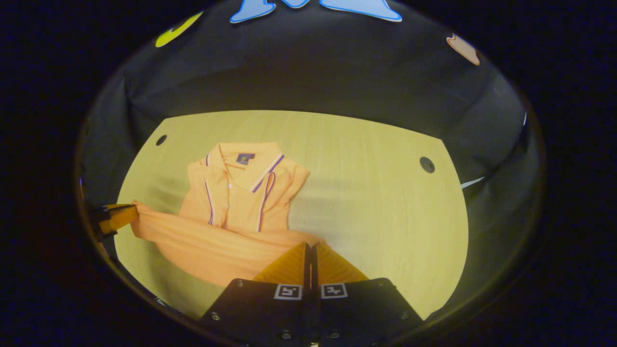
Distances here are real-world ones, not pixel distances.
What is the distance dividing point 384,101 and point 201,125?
0.562m

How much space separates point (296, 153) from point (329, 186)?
0.111 meters

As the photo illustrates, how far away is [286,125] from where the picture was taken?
38.9cm

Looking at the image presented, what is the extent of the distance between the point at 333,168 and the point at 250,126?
263mm

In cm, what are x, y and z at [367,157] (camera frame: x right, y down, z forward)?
(13.4, -5.3, 33.8)

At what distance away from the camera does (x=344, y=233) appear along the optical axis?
0.788ft

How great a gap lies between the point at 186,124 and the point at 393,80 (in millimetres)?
671

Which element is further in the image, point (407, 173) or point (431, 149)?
point (431, 149)

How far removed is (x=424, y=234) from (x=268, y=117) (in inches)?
20.31

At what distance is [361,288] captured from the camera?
0.060 metres

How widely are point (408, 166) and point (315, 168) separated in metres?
0.234

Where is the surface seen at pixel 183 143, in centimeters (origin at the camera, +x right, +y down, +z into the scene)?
(-38.7, -11.9, 34.7)

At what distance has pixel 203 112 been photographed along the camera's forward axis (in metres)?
0.429

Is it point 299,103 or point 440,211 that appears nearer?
point 440,211

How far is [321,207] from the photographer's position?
10.46 inches

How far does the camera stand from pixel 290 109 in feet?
1.360

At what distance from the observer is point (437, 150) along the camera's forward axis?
1.238 ft

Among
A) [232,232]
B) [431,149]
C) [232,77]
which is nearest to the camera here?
[232,232]

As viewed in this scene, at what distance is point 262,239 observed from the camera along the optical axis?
0.216 metres

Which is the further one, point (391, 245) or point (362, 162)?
point (362, 162)

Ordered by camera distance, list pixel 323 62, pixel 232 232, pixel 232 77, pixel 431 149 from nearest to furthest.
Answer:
pixel 232 232
pixel 323 62
pixel 232 77
pixel 431 149

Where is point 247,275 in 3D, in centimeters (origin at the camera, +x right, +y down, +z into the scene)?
(-9.6, 17.1, 17.8)

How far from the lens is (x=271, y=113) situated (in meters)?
0.419
